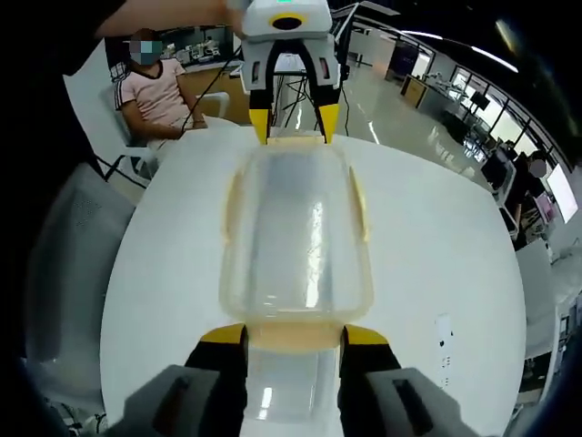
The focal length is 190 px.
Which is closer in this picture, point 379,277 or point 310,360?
point 310,360

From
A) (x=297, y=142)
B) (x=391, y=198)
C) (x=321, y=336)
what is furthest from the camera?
(x=391, y=198)

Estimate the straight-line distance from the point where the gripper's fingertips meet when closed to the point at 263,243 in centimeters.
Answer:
11.0

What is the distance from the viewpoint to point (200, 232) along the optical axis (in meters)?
0.28

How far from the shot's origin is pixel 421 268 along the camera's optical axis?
0.929 feet

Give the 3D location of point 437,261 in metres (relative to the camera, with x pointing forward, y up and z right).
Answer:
(0.293, -0.057, 0.285)

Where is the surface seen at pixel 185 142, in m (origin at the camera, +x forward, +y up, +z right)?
(0.396, 0.231, -0.273)

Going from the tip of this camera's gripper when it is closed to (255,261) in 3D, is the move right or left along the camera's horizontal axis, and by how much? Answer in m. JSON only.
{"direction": "left", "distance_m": 0.052}

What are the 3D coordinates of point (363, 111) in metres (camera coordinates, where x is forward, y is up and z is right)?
(2.386, 1.876, 1.099)

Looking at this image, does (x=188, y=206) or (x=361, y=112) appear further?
(x=361, y=112)

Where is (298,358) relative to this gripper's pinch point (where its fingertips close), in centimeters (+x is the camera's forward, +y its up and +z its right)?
(7.7, -10.4, -0.3)

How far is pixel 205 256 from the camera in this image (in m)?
0.26

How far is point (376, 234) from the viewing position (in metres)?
0.31

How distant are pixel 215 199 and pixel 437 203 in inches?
19.83

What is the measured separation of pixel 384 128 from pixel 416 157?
229.4 cm

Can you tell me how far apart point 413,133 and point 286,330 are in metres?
3.35

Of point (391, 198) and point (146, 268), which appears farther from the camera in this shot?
point (391, 198)

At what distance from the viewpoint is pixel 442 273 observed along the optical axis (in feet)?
0.92

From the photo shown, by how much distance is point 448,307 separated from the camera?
9.73 inches

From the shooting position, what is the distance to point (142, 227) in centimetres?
27.0

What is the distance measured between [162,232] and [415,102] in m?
5.14

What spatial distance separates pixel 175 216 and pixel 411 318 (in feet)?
1.41

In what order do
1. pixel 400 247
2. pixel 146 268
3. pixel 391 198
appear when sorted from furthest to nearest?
pixel 391 198 → pixel 400 247 → pixel 146 268

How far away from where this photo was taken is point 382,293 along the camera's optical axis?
256mm

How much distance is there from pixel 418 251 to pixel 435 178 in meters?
0.29

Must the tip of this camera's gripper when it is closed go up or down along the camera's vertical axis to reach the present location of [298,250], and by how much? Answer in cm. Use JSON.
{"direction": "up", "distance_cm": 3.5}

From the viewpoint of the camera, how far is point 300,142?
0.19 metres
